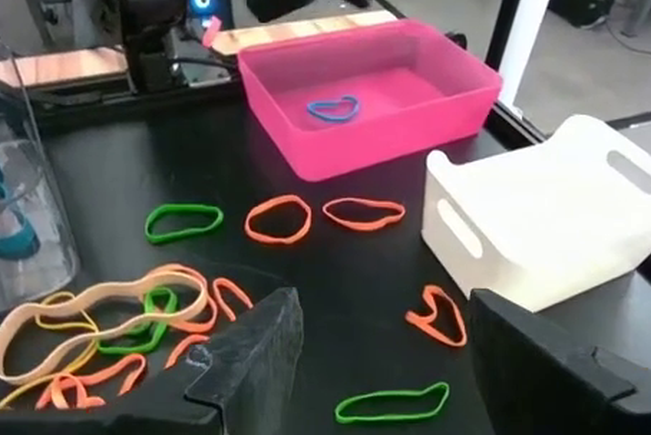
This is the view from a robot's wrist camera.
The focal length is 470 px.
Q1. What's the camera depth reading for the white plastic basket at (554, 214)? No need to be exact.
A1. about 45 centimetres

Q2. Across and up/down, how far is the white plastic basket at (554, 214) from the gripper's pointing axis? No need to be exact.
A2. right: 19 centimetres, down: 9 centimetres

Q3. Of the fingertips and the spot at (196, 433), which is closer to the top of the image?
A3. the fingertips

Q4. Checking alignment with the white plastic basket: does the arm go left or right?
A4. right

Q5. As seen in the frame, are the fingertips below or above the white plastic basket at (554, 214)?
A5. below

